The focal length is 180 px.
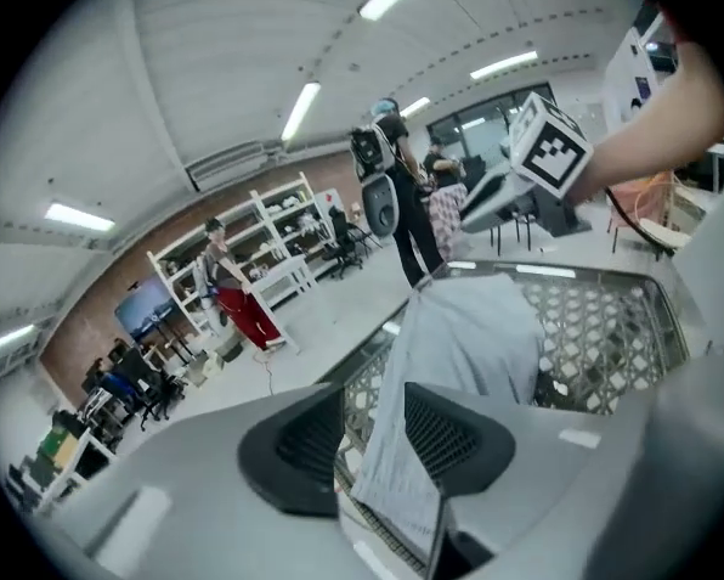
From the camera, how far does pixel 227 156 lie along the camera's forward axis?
2214mm

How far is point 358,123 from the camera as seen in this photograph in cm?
332.3

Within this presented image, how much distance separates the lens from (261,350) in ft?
6.89

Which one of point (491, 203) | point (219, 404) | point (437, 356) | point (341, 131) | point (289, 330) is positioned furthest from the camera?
point (341, 131)

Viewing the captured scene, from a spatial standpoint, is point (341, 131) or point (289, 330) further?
point (341, 131)

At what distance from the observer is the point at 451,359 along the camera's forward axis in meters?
0.30

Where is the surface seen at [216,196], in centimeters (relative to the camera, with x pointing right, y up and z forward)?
(-277.4, 178.1, 275.1)

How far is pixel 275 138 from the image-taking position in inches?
104.51

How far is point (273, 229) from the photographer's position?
304.1 cm

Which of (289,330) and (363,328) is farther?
(289,330)

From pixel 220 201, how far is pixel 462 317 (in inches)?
164.89

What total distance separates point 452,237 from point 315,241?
276.3 centimetres

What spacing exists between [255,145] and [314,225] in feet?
5.99

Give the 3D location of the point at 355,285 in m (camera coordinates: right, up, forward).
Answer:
(-0.102, 0.075, 2.748)

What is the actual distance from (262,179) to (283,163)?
1.815 feet

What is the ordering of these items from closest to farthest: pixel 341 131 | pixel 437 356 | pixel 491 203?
pixel 491 203 → pixel 437 356 → pixel 341 131

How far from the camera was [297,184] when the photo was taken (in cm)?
317.5

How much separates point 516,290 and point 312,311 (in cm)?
241.1

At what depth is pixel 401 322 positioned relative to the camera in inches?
17.67

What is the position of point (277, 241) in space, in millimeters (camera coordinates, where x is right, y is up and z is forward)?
(-1536, 884, 3114)

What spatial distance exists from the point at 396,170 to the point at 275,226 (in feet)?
8.98

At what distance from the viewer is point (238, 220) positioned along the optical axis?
9.723ft

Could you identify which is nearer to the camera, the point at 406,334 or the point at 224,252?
the point at 406,334
